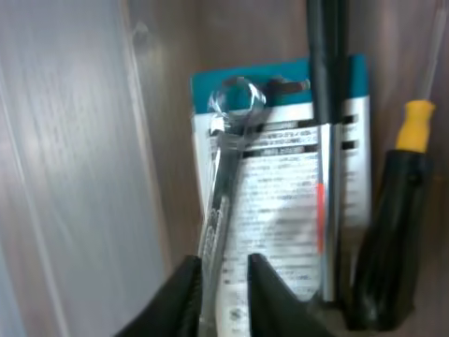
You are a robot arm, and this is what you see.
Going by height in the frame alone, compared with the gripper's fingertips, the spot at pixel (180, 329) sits lower.
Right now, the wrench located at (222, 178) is 5.3 centimetres from the gripper tips.
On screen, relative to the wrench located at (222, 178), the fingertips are lower.
